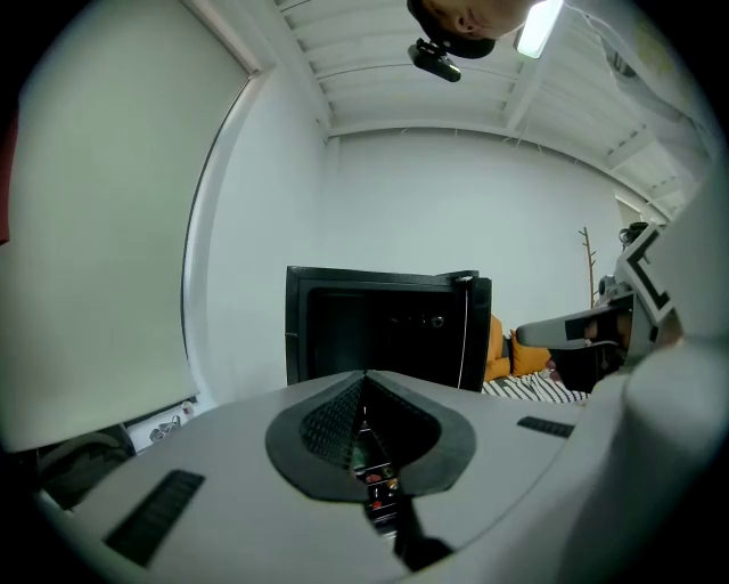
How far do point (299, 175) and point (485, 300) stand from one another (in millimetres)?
1388

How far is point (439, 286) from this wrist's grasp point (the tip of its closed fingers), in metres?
0.271

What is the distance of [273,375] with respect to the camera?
2.945ft

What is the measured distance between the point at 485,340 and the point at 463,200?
1490mm

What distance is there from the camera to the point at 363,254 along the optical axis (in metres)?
1.437

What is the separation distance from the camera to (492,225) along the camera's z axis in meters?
1.269

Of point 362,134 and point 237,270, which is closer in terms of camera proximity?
point 237,270

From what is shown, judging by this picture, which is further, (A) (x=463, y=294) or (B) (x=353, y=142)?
(B) (x=353, y=142)

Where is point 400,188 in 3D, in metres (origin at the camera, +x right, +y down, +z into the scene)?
(0.317, -0.908, 1.397)

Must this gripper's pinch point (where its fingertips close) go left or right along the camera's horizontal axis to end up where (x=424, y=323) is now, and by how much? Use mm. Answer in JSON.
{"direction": "right", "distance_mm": 133}

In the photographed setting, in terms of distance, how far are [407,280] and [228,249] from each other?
0.767m

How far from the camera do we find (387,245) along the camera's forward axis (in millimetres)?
1408

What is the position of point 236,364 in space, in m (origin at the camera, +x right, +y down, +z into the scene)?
(-0.602, 0.349, 0.659)

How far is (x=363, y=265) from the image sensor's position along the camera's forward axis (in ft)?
4.714

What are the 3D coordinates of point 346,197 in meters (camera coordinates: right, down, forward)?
(-0.166, -0.846, 1.465)

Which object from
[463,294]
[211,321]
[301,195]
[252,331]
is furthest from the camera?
[301,195]

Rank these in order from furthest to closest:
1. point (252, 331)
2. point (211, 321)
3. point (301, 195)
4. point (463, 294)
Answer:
point (301, 195), point (252, 331), point (211, 321), point (463, 294)

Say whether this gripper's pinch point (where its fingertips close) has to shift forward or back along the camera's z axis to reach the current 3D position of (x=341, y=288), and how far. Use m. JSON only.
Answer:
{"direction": "forward", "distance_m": 0.165}

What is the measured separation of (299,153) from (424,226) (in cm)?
115.8

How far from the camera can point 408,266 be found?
1.382 meters

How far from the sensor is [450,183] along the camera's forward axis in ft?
4.361

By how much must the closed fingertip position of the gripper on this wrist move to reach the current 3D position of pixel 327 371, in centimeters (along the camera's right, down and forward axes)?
(-14.2, 23.9, 46.7)

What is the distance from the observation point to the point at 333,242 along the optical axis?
1475 mm

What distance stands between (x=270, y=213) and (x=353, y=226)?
0.741 metres

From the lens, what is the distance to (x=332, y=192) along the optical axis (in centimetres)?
148.6

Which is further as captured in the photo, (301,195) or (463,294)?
(301,195)

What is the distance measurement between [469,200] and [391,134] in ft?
3.487
